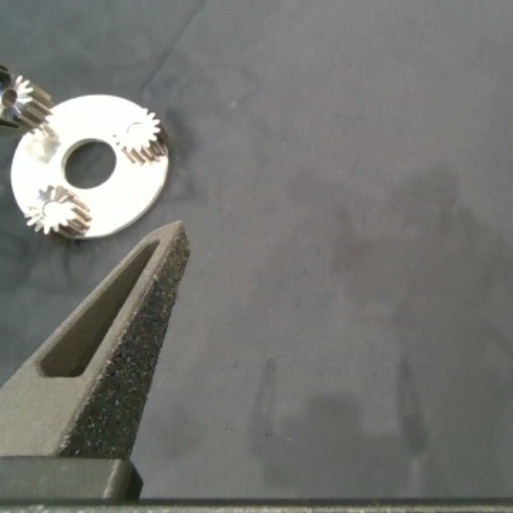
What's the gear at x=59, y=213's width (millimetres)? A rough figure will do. 38 mm
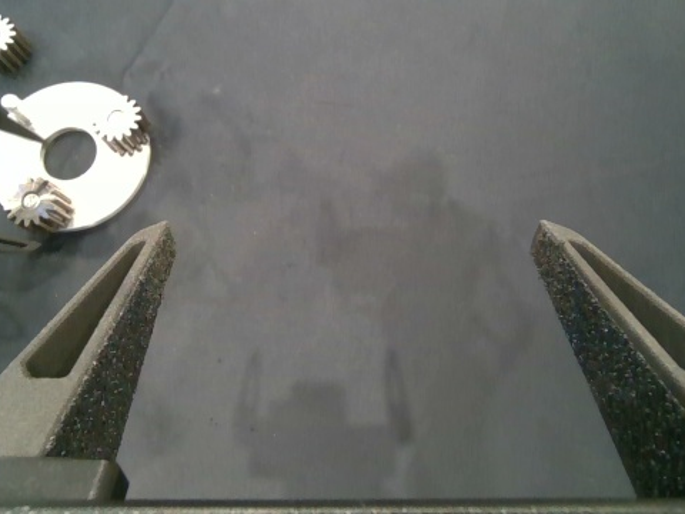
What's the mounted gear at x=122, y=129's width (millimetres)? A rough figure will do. 40 mm
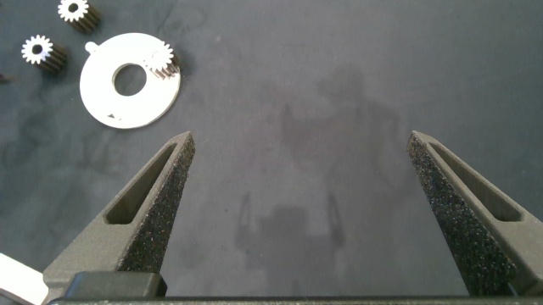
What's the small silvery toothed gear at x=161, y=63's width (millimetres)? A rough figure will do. 38 mm
